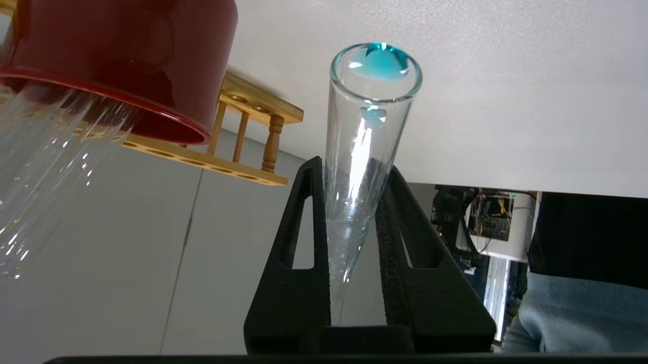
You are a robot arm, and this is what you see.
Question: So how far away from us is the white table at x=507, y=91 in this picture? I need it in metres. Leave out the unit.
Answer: 0.236

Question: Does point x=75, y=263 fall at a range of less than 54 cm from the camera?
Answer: Yes.

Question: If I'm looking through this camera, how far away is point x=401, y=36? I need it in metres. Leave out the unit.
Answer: 0.197

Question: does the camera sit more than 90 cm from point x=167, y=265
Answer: No.

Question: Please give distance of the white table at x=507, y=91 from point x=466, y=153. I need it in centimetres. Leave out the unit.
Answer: 18.9

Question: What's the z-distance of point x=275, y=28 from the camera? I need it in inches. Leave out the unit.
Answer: 8.4

